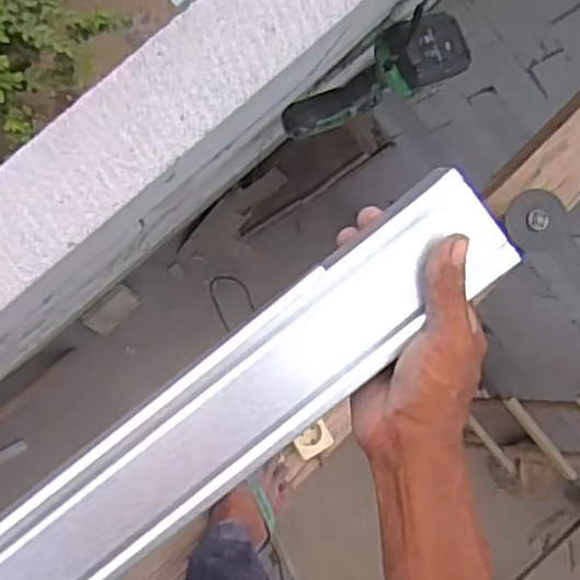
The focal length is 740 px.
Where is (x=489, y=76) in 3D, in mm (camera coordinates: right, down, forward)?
(579, -622, 2157)

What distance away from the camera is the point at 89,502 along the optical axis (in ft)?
1.48

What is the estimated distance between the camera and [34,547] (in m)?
0.45

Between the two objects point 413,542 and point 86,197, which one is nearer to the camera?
point 413,542

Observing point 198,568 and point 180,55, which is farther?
point 198,568

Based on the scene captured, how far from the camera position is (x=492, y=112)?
2.29 metres

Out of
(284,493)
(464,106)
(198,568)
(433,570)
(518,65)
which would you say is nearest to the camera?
(433,570)

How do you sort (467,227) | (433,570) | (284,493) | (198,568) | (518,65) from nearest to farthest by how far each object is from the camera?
(433,570), (467,227), (198,568), (284,493), (518,65)

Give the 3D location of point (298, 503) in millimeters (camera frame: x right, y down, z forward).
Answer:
(19, 484, 1670)

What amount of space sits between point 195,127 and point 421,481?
276 millimetres

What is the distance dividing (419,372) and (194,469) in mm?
150

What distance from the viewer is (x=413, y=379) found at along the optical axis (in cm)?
44.5

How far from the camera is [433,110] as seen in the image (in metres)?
2.58

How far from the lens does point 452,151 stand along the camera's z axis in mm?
2623

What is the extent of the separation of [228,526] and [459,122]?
71.82 inches

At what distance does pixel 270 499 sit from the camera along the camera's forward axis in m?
1.10

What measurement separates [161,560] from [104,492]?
69.1cm

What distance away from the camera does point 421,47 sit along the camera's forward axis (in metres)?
0.83

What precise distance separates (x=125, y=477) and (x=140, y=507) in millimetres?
21

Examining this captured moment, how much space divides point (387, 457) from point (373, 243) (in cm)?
13.1

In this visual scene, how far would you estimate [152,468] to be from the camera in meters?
0.45

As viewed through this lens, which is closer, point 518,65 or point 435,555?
point 435,555

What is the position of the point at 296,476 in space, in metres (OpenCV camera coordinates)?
(0.009, 0.280, 1.110)
